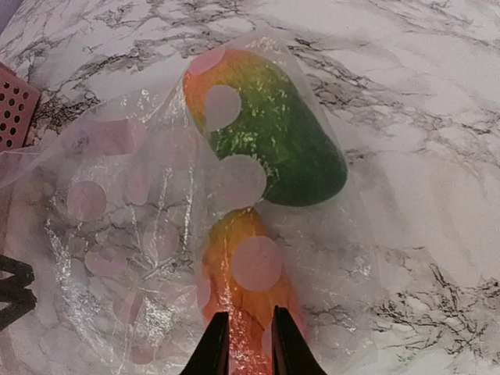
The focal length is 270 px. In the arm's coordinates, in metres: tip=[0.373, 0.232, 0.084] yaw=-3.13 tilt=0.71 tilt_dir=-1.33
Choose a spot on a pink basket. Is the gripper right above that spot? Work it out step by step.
Pink basket: at (19, 98)
Spot straight below the gripper: (258, 308)
Error right in the image ≈ -0.274 m
Error up in the image ≈ 0.180 m
Image right, in the arm's axes = (cos(yaw), sin(yaw)) = (cos(-3.13), sin(-3.13)) = (-1.000, -0.012)
Image up, in the arm's axes = (-sin(yaw), cos(yaw)) = (0.012, -1.000)
Move = error right * image right + error up * image up = -0.274 * (-1.000, -0.012) + 0.180 * (0.012, -1.000) = (0.276, -0.177) m
Goal = tip + move = (0.373, 0.232) + (0.276, -0.177) = (0.649, 0.055) m
Length of the move = sqrt(0.276^2 + (-0.177)^2) = 0.328 m
Lined up (within 0.02 m)? 0.328 >= 0.02, so no
